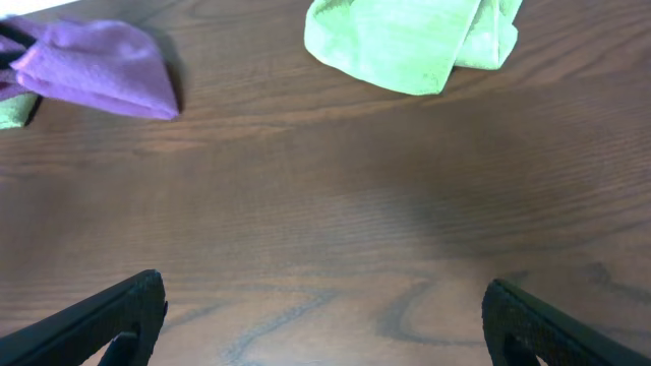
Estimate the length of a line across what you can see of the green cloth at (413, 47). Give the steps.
Actual span ≈ 22.5 cm
Endpoints: (306, 47), (513, 47)
Span in the image = 513 − 306 = 207 px
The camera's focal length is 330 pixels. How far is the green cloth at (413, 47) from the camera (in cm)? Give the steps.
Distance from the camera = focal length × actual span ÷ span in the image = 330 × 22.5 ÷ 207 = 35.9 cm
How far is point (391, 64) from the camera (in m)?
0.364
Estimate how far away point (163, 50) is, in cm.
47.0
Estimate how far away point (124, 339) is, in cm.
8.2
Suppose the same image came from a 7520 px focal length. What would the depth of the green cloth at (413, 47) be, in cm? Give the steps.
Distance from the camera = focal length × actual span ÷ span in the image = 7520 × 22.5 ÷ 207 = 817.4 cm
